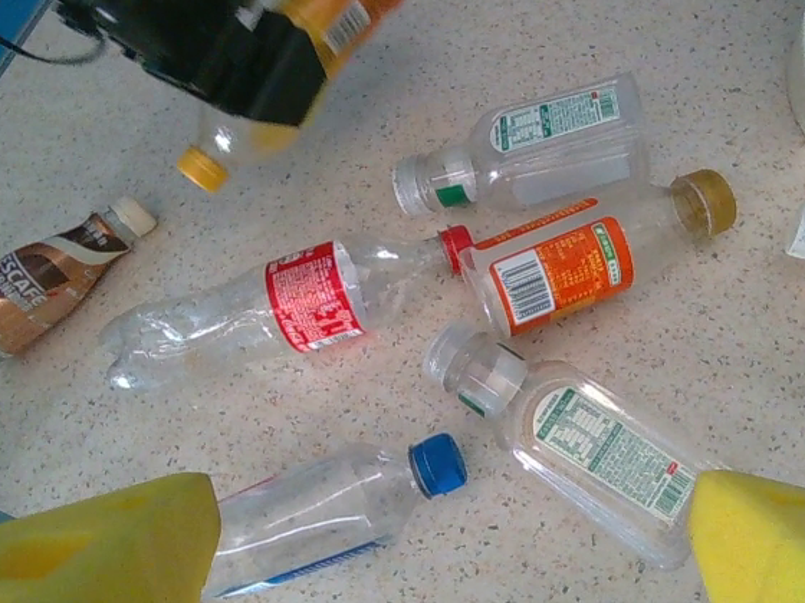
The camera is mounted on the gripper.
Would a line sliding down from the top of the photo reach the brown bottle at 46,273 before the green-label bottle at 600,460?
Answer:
yes
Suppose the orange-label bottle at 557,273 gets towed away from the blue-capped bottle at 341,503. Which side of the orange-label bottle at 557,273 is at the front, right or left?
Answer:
right
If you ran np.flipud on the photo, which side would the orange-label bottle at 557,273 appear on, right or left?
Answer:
right
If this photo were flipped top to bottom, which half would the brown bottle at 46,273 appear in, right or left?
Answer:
left
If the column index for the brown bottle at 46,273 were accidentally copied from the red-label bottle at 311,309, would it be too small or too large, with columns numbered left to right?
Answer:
too large
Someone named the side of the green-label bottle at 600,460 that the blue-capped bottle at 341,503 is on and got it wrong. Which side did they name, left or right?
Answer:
right
